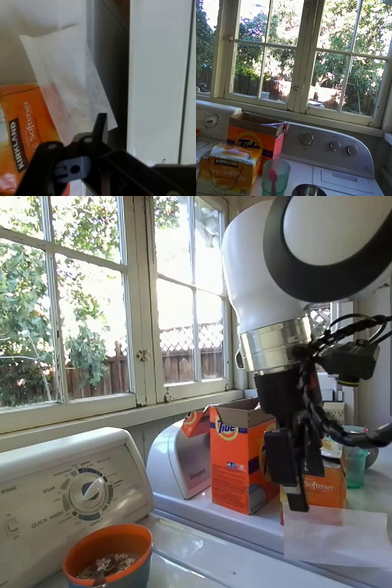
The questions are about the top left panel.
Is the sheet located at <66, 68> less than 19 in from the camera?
yes
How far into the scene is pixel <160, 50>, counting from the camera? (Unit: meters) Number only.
0.274
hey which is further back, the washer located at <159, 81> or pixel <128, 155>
washer located at <159, 81>
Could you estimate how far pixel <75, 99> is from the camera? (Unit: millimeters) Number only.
301
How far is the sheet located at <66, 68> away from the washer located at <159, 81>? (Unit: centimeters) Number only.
13.6
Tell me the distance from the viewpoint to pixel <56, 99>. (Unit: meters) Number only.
0.283
